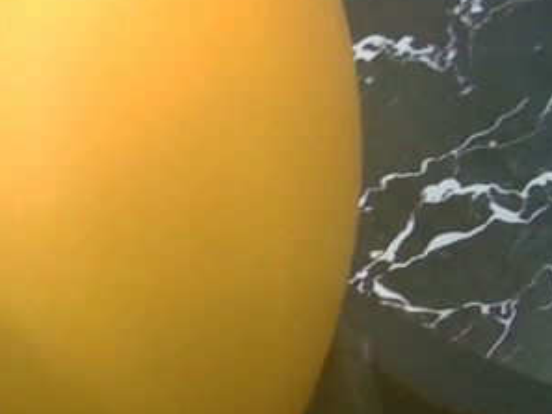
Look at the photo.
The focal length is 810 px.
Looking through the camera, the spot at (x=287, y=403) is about 10 cm away.
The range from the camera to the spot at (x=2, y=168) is 7 cm.
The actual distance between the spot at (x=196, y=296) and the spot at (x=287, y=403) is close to 2 cm.
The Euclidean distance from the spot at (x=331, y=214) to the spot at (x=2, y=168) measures 4 cm.
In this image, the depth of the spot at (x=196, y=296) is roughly 8 cm.
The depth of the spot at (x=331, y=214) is 9 cm.
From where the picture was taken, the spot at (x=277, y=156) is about 8 cm away.
